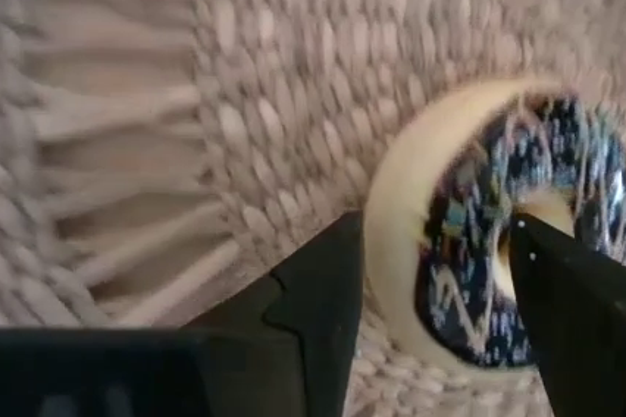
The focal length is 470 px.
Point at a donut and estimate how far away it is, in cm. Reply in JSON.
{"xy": [506, 150], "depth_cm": 11.2}
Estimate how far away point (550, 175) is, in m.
0.120
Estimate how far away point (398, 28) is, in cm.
12.9
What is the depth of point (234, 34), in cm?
11.0
